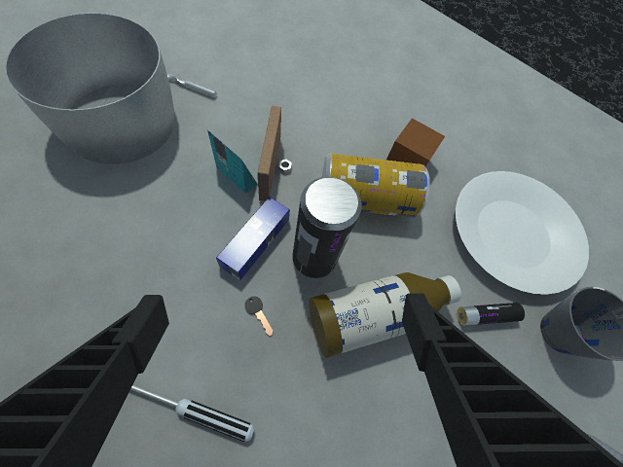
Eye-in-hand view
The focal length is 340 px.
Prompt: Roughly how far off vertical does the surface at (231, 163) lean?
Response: 0°

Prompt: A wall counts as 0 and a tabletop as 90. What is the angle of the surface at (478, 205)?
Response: 66°

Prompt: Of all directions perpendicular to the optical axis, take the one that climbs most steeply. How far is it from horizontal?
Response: 26°

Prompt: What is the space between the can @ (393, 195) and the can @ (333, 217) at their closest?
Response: 3 cm

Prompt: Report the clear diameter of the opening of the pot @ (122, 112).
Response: 15 cm

